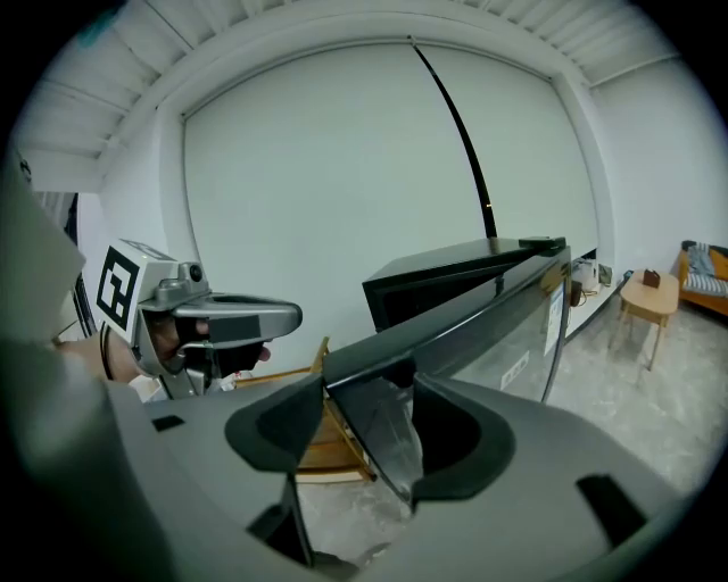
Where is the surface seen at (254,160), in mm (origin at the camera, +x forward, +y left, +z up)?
(720, 632, 733)

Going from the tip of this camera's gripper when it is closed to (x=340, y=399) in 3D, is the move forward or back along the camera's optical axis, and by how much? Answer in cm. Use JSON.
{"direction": "back", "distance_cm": 2.1}

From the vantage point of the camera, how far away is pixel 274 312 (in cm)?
13.6

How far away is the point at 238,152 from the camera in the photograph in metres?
0.695

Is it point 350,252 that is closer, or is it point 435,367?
point 435,367

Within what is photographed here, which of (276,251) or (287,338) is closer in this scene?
(276,251)

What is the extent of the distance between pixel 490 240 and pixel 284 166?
3.319ft

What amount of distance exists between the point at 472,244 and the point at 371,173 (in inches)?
25.78

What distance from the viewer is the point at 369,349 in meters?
0.103

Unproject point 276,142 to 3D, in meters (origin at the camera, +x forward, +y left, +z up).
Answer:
(0.706, 0.498, 0.824)

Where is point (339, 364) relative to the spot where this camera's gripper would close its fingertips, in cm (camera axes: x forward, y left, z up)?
(-0.9, 0.9, 0.9)

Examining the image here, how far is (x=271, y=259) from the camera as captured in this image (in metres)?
0.862

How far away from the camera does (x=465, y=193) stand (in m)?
0.845

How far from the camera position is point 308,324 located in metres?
0.963

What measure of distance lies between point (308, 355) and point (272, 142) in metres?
1.278

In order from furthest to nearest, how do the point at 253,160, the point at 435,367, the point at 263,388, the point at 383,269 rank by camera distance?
the point at 253,160 → the point at 383,269 → the point at 435,367 → the point at 263,388

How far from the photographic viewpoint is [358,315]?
3.186 ft

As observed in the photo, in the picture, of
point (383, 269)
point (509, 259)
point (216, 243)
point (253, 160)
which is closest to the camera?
point (509, 259)

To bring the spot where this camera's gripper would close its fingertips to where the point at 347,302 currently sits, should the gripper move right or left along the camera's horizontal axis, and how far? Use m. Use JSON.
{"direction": "left", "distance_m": 0.102}

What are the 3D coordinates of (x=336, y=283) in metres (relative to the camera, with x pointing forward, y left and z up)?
(0.919, 0.168, 0.043)

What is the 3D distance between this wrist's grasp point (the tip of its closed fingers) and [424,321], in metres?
0.057

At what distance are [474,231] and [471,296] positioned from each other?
102.9cm

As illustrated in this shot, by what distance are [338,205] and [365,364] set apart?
890mm

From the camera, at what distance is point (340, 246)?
874 millimetres

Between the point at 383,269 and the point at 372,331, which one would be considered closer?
the point at 383,269

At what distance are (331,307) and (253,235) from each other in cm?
59.9

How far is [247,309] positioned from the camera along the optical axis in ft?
0.407
